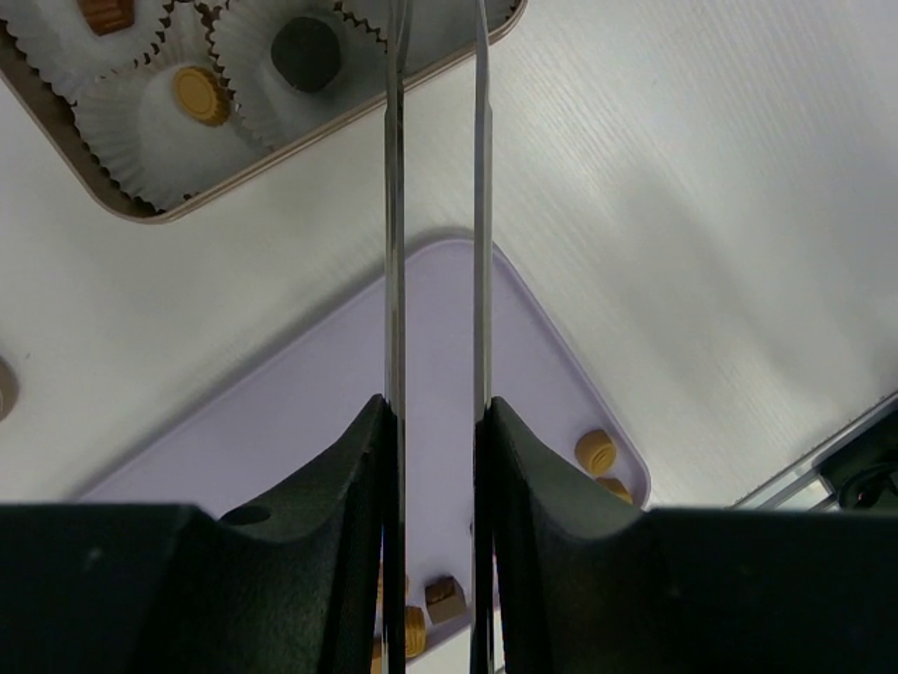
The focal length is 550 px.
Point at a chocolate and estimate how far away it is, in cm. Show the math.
Location: (306, 59)
Endpoints: (282, 75), (333, 31)
Apparent size = √((333 - 282)² + (75 - 31)²) = 67 px
True size ≈ 2.8 cm
Distance = focal length × true size / apparent size = 550 × 2.8 / 67 = 23.0 cm
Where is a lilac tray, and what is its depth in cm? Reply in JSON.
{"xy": [263, 427], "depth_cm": 30.2}
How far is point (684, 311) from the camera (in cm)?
31.1
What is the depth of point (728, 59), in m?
0.266
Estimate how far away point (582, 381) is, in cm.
31.7
